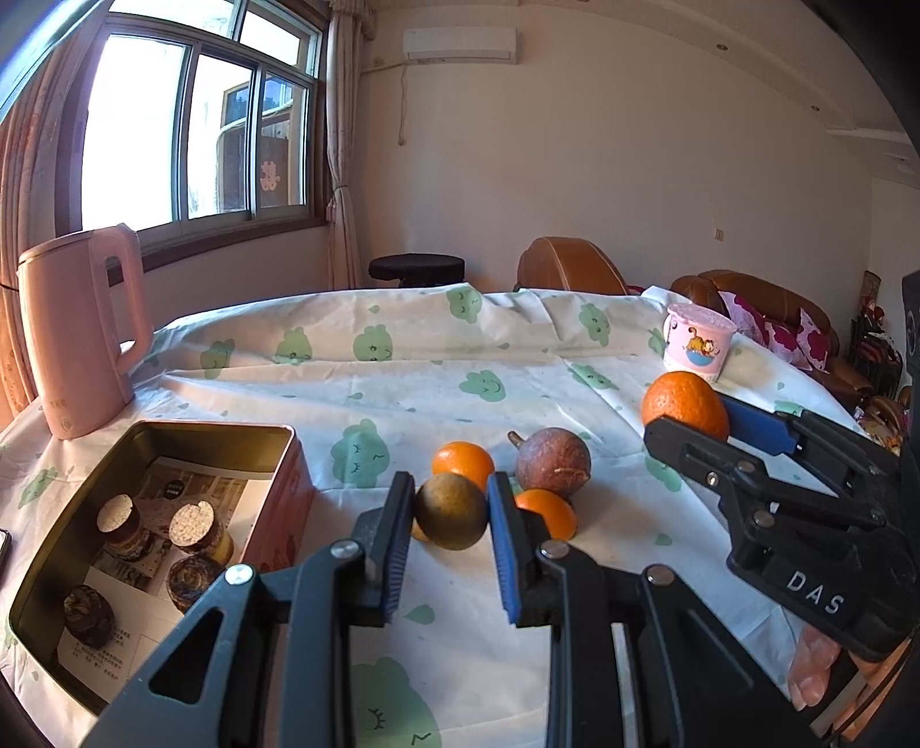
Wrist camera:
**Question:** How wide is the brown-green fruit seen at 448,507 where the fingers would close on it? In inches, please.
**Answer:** around 1.0 in

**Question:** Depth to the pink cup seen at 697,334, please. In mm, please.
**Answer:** around 346 mm

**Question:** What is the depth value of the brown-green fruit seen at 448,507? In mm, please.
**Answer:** around 106 mm

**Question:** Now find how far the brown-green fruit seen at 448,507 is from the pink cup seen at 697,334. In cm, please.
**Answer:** around 40.1 cm

